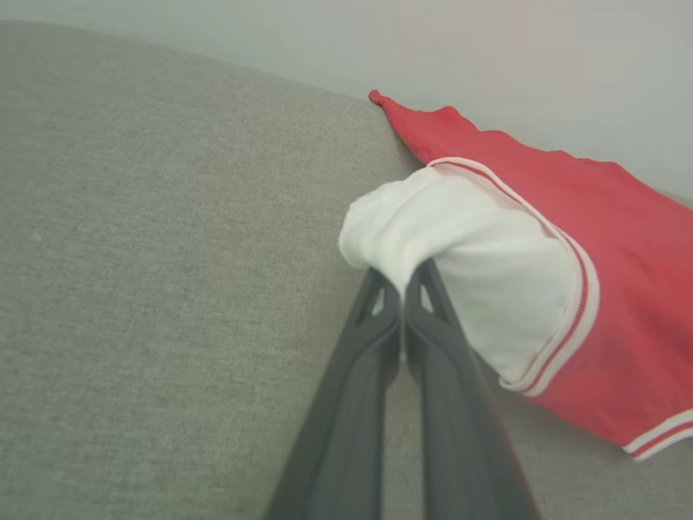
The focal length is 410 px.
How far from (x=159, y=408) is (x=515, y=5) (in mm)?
581

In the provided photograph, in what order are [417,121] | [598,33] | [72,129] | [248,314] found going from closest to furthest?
1. [248,314]
2. [72,129]
3. [417,121]
4. [598,33]

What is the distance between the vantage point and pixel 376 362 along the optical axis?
0.243 ft

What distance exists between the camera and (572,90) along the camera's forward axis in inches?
22.06

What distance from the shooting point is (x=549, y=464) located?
0.198m

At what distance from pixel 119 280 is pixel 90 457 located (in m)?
0.080

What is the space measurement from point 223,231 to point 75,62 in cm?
22.4

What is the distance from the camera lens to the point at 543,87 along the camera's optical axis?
564 millimetres

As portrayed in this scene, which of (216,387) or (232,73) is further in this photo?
(232,73)

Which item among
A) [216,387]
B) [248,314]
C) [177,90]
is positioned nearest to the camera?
[216,387]

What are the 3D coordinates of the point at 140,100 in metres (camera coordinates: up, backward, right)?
(0.119, -0.323, -0.152)

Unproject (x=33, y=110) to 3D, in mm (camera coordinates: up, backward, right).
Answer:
(99, -294, -206)

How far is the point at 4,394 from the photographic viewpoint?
0.587 feet

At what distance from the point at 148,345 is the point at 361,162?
0.197 metres

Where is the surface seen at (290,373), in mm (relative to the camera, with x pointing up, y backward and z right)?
(-53, -204, -25)

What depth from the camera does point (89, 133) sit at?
286mm

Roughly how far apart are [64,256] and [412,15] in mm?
489

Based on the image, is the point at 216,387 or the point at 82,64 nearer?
the point at 216,387

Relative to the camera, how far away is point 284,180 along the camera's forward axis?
0.954ft

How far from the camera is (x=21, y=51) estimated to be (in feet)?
1.135

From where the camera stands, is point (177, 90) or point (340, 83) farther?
point (340, 83)

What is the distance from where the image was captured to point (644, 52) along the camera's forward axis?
0.505 metres

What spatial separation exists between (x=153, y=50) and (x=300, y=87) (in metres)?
0.132
